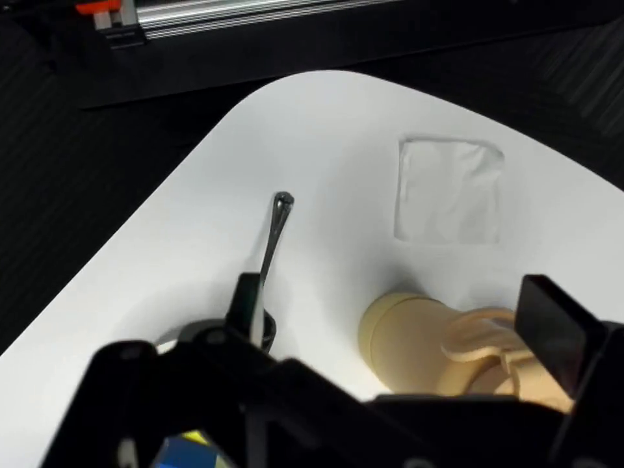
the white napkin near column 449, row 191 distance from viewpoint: 506mm.
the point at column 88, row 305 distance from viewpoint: 466mm.
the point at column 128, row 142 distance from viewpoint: 1201mm.
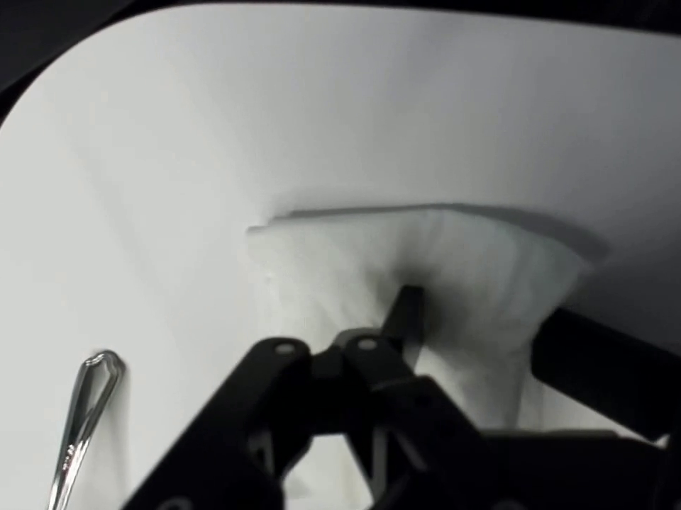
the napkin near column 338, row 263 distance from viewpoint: 169mm.
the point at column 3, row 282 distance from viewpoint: 258mm.
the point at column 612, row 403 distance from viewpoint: 126mm.
